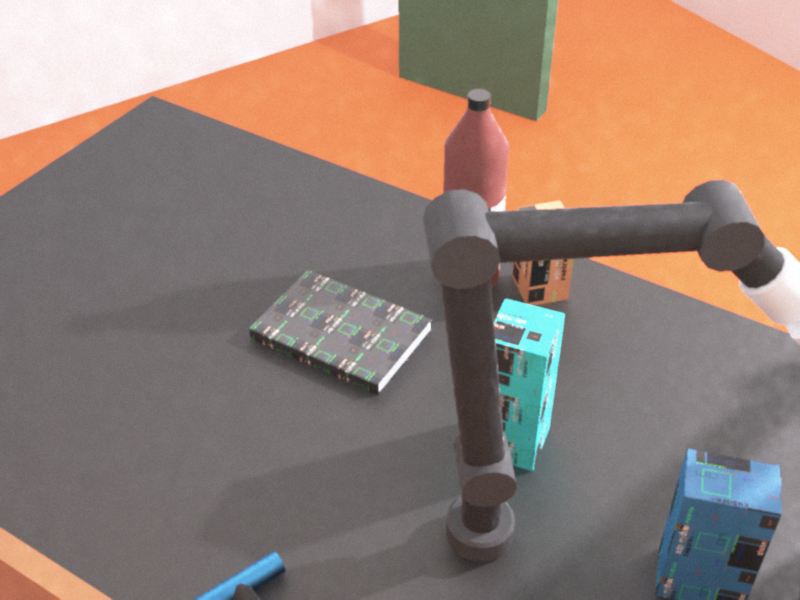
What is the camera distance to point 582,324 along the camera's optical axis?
4.861 feet

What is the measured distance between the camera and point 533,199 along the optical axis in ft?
10.518

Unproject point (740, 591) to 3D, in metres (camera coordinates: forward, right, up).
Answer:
(1.118, 0.367, -0.314)

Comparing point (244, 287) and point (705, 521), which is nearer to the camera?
point (705, 521)

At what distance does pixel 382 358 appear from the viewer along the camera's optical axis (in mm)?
1406

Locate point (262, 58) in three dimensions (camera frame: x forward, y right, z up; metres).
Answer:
(3.854, -0.511, 0.898)

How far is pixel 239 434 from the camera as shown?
1.336 metres

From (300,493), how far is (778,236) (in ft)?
7.300

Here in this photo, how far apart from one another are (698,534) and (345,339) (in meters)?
0.560

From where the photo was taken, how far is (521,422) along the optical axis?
4.059 ft

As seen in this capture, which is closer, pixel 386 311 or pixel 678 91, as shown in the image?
pixel 386 311

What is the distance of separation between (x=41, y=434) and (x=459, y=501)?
0.550 meters

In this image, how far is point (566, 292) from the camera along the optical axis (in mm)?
1509

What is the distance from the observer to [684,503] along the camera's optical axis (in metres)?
1.044

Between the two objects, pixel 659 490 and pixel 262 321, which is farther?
pixel 262 321

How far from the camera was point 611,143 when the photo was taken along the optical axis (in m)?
3.428

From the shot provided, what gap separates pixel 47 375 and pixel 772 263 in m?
0.950
